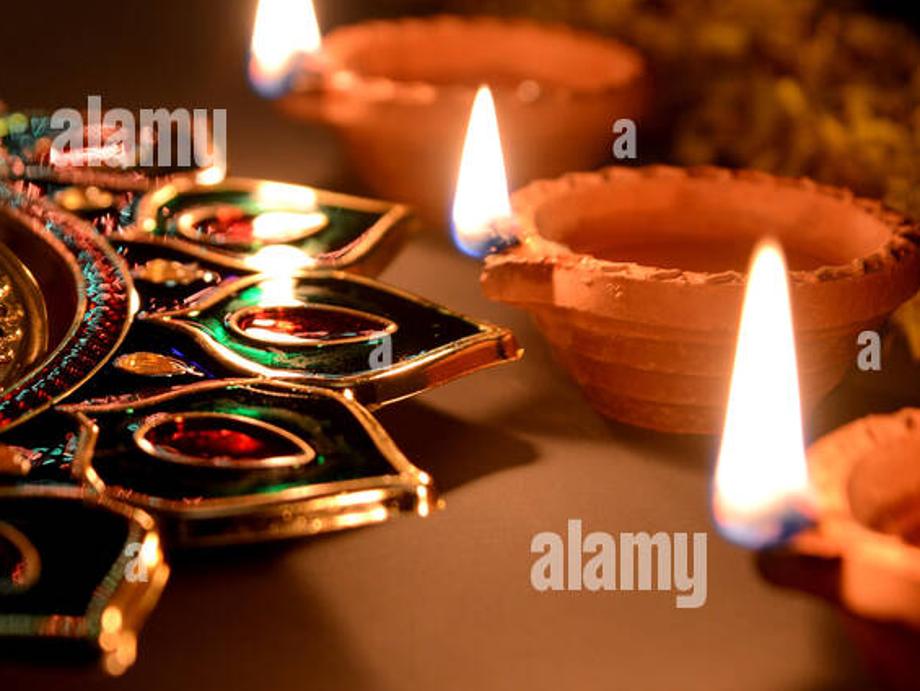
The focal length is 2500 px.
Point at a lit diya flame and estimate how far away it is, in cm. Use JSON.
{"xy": [764, 416], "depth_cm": 31.9}
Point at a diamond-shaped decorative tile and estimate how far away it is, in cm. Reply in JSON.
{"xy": [306, 339], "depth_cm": 40.4}
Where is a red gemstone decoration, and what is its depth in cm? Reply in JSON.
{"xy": [222, 439], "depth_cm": 37.0}
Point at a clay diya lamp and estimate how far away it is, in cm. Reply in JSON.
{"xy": [689, 277], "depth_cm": 38.7}
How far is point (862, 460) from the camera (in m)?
0.336
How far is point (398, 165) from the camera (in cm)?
50.7
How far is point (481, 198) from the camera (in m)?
0.420
